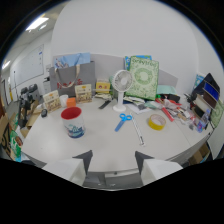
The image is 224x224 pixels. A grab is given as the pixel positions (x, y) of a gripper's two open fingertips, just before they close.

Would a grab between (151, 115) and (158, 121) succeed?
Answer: Yes

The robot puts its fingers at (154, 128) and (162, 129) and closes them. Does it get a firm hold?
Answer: No

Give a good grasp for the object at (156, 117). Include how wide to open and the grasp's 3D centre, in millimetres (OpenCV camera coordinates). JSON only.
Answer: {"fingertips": [[148, 115], [155, 122]], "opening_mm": 56, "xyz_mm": [201, 30, 406]}

